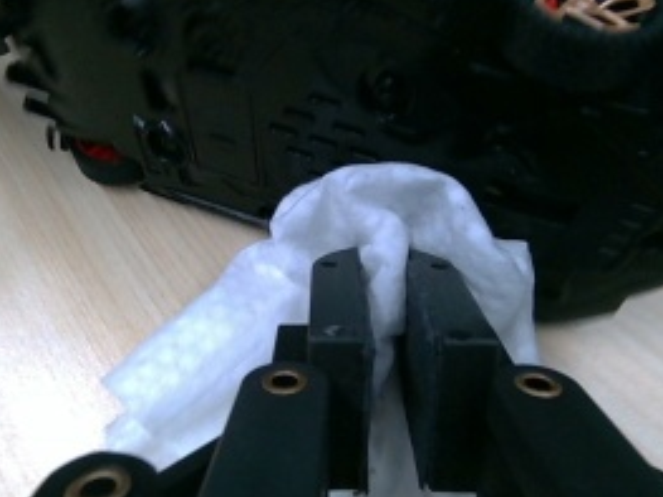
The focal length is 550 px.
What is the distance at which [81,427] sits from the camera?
0.355 ft

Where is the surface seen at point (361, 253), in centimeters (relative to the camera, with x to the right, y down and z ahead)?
(0.5, 0.1, 8.7)

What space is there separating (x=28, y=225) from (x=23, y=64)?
38 millimetres

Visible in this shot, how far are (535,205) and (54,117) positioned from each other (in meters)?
0.108

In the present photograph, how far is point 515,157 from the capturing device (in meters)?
0.094

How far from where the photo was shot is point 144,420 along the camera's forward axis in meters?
0.084

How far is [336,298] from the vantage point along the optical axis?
0.077m

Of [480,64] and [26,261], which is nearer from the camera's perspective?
[480,64]

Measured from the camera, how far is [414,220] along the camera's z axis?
88 mm

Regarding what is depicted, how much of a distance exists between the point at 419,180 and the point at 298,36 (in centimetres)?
3.2

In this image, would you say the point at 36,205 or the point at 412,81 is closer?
the point at 412,81

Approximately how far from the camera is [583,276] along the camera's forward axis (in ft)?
0.311

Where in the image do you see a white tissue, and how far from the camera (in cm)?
(384, 220), 8.7 cm

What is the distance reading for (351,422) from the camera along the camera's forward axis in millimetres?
71

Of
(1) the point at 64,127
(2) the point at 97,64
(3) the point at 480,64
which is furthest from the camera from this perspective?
(1) the point at 64,127

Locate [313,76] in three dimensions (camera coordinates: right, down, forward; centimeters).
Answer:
(-0.3, -3.0, 9.5)

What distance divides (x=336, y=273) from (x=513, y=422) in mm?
34

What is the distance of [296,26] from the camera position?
8.9cm
